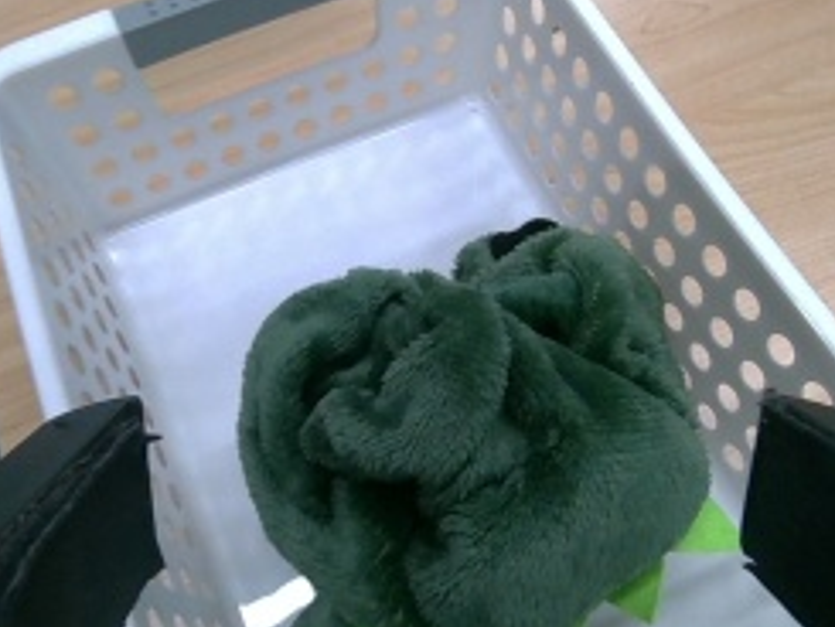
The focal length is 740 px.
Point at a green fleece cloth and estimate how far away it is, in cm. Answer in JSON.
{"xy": [475, 461], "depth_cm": 14.6}
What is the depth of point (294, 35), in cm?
29.9
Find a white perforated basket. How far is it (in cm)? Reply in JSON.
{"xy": [489, 124], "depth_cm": 28.0}
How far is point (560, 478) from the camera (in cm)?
14.0
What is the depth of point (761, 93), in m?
0.29
